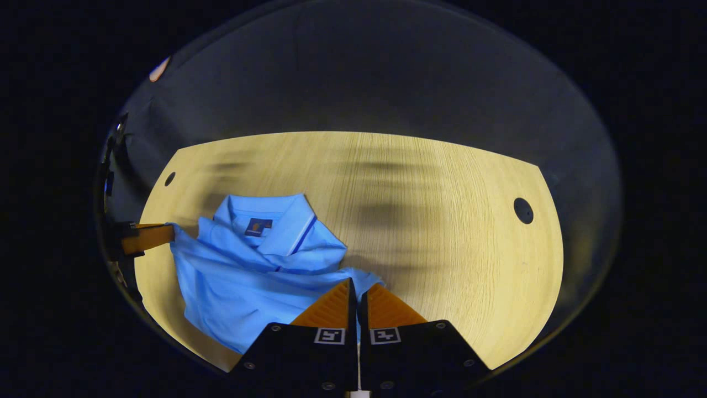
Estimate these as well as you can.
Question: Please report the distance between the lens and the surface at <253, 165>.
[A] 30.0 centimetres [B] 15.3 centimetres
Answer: A

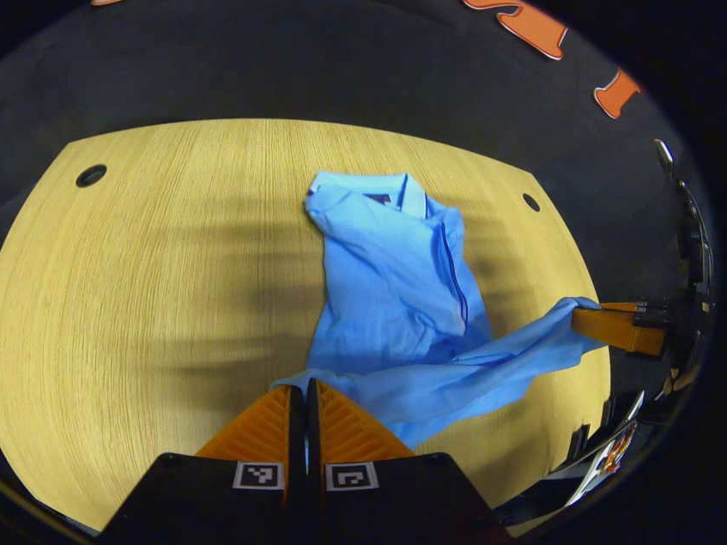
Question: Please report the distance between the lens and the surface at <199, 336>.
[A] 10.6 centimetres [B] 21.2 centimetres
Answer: B

